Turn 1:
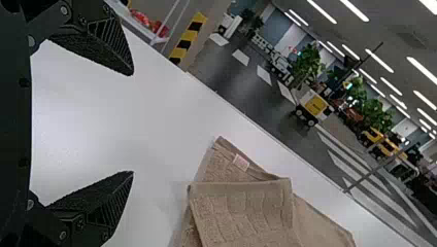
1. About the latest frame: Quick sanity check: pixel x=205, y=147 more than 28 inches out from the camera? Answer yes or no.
No.
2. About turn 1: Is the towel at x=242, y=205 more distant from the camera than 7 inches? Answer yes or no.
Yes.
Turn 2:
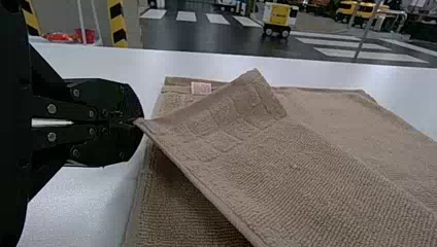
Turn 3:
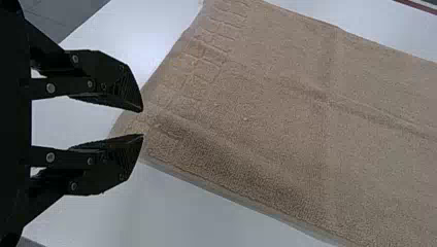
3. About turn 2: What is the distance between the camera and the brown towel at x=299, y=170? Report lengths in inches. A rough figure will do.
8 inches.
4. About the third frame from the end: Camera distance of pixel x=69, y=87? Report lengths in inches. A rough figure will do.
11 inches.
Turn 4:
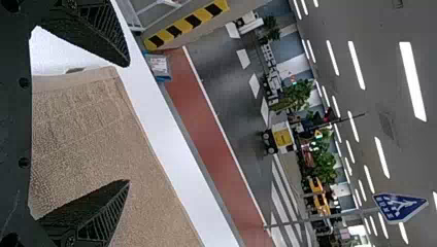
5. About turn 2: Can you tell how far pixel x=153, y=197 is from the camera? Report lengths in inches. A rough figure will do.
6 inches.
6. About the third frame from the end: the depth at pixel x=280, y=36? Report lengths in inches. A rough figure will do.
206 inches.
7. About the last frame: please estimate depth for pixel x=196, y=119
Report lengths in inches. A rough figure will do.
97 inches.
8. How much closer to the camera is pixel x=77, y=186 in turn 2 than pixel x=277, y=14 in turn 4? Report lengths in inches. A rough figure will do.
424 inches.
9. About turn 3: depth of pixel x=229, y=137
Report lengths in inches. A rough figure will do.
10 inches.
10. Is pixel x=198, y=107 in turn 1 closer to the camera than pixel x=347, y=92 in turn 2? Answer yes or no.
No.
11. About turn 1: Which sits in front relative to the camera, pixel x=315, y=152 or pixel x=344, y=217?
Pixel x=344, y=217.
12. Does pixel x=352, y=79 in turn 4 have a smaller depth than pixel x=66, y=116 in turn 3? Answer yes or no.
No.
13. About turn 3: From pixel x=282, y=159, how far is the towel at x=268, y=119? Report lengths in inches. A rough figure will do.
2 inches.
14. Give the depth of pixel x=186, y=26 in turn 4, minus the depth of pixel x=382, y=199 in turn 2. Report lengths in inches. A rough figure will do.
66 inches.
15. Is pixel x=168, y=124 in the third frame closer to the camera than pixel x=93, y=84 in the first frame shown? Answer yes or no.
Yes.
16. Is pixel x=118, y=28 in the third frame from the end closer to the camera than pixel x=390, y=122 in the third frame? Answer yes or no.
No.
